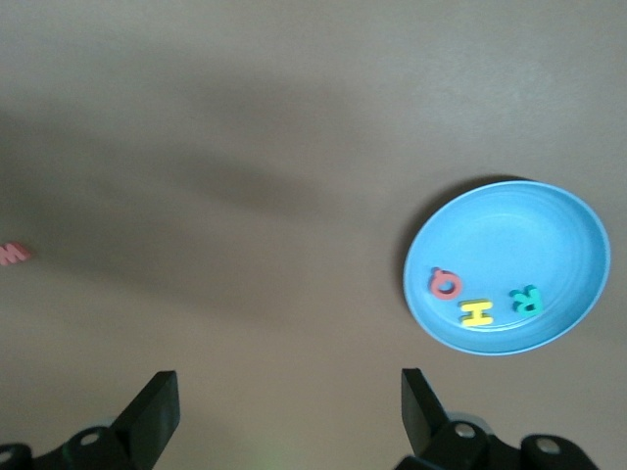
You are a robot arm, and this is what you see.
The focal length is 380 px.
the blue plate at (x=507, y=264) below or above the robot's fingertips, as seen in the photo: above
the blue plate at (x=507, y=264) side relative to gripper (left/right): right
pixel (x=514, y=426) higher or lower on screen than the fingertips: lower
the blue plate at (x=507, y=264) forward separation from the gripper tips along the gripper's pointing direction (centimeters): 23.2
